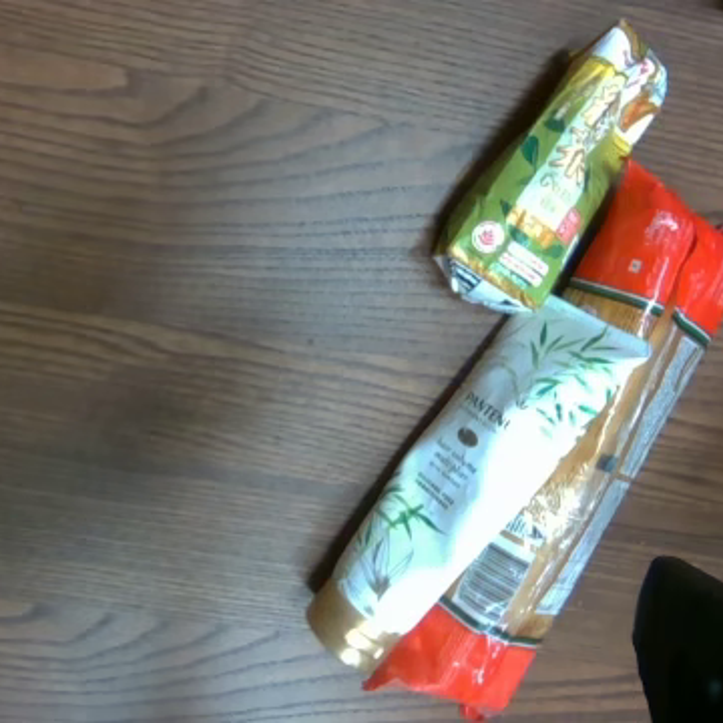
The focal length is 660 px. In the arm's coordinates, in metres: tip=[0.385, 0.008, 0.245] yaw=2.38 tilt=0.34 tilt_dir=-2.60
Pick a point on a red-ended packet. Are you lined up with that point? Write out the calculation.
Red-ended packet: pixel (669, 262)
Where the gripper would land: (233, 365)
Offset right in the image ~ 0.204 m
Offset up in the image ~ 0.057 m
Image right, in the arm's axes = (cos(yaw), sin(yaw)) = (cos(2.38), sin(2.38)) = (-0.724, 0.690)
Image up, in the arm's axes = (-sin(yaw), cos(yaw)) = (-0.690, -0.724)
Move = offset right * image right + offset up * image up = 0.204 * (-0.724, 0.690) + 0.057 * (-0.690, -0.724) = (-0.187, 0.099) m
New position = tip + move = (0.385, 0.008) + (-0.187, 0.099) = (0.198, 0.107) m
Distance to move = sqrt((-0.187)**2 + 0.099**2) = 0.212 m
Lined up (within 0.02 m)? 0.212 >= 0.02, so no
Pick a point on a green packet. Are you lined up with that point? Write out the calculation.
Green packet: pixel (523, 217)
Where the gripper would land: (233, 365)
Offset right in the image ~ 0.133 m
Offset up in the image ~ 0.075 m
Image right, in the arm's axes = (cos(yaw), sin(yaw)) = (cos(2.38), sin(2.38)) = (-0.724, 0.690)
Image up, in the arm's axes = (-sin(yaw), cos(yaw)) = (-0.690, -0.724)
Move = offset right * image right + offset up * image up = 0.133 * (-0.724, 0.690) + 0.075 * (-0.690, -0.724) = (-0.148, 0.037) m
New position = tip + move = (0.385, 0.008) + (-0.148, 0.037) = (0.237, 0.045) m
Distance to move = sqrt((-0.148)**2 + 0.037**2) = 0.153 m
Lined up (within 0.02 m)? 0.153 >= 0.02, so no
